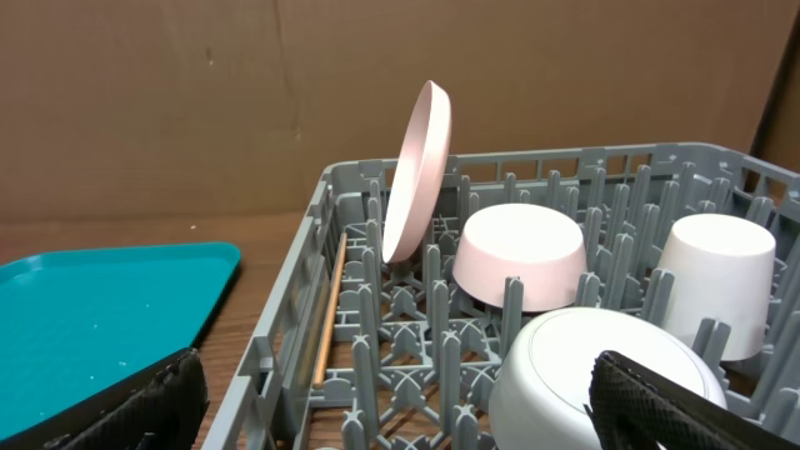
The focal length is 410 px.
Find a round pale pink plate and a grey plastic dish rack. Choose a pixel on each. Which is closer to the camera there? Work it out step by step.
Round pale pink plate: at (426, 173), depth ~ 31.5 cm
Grey plastic dish rack: at (693, 179), depth ~ 50.2 cm
Depths: 31.5 < 50.2
Closer to the camera: round pale pink plate
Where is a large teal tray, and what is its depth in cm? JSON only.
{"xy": [106, 308], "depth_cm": 43.3}
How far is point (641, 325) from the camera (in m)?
0.227
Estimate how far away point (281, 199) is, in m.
0.636
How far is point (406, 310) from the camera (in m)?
0.377
